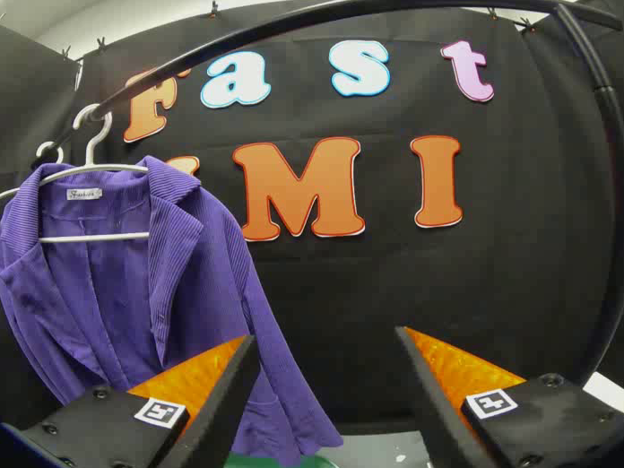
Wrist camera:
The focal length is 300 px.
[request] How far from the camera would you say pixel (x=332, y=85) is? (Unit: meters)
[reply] around 0.758 m
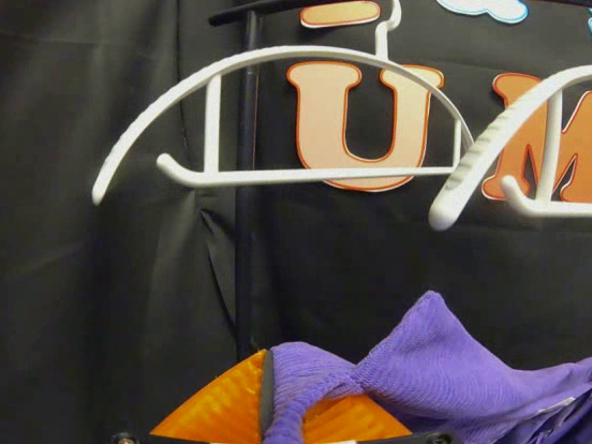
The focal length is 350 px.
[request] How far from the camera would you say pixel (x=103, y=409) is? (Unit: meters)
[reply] around 0.523 m
